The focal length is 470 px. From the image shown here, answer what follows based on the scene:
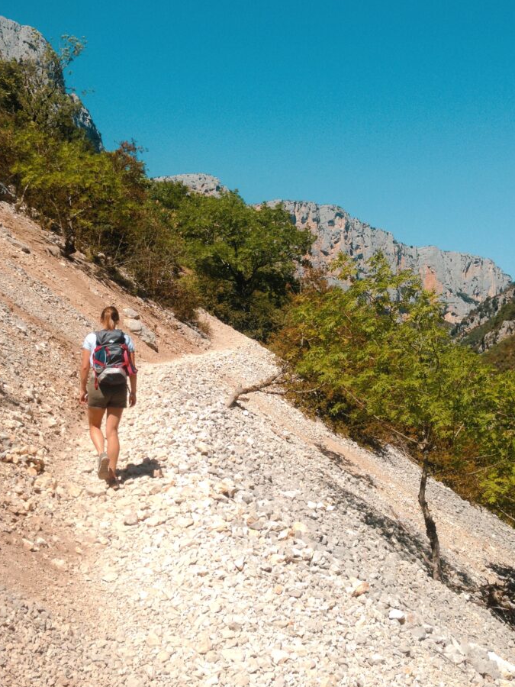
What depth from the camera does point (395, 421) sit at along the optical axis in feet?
33.8

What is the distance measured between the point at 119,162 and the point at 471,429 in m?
25.6

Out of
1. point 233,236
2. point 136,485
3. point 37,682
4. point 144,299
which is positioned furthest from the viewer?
point 233,236

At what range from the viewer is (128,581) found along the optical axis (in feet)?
17.7

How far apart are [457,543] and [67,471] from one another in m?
10.5

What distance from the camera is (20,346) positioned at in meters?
9.87

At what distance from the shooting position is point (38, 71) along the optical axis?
3049 centimetres

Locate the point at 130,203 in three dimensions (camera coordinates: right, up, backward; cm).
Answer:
(-496, 548, -1864)

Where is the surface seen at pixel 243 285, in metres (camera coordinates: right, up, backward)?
(-0.89, 3.61, -29.34)

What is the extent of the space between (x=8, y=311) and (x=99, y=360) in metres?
5.68

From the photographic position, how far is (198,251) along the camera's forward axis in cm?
2766

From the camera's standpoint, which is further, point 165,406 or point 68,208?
point 68,208

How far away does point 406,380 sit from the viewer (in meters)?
8.35

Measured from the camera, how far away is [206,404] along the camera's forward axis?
10175mm

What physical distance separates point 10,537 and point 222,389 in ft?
23.6

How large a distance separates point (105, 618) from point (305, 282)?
2541cm

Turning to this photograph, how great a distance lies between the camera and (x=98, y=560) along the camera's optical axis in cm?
562

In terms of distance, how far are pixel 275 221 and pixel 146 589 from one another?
2713 cm

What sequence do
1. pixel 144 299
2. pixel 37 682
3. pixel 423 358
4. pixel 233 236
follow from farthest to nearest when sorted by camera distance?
pixel 233 236
pixel 144 299
pixel 423 358
pixel 37 682

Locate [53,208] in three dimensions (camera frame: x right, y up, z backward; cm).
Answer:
(-787, 520, -1840)

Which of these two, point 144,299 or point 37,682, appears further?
point 144,299

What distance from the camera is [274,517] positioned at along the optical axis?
22.5 feet

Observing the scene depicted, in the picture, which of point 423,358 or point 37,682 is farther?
point 423,358
